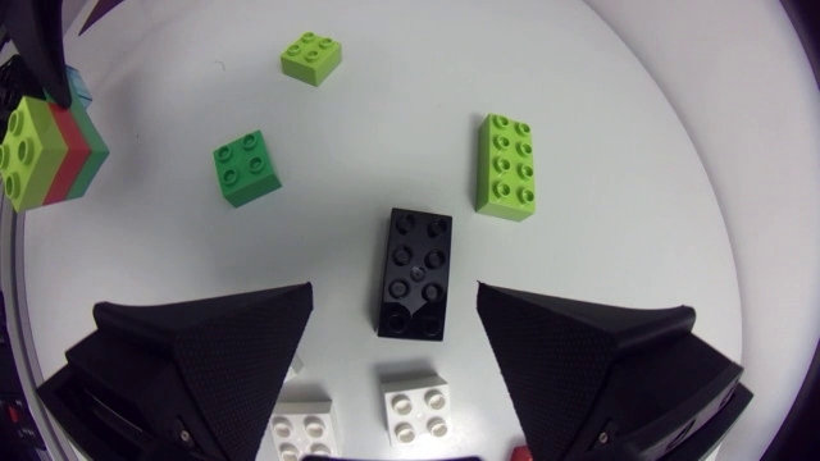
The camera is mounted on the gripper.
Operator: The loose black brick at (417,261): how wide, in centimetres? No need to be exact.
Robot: ~3 cm
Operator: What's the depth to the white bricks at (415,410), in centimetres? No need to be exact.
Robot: ~12 cm
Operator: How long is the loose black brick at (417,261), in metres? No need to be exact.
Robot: ~0.06 m
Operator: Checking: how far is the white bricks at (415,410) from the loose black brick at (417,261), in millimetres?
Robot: ~73 mm
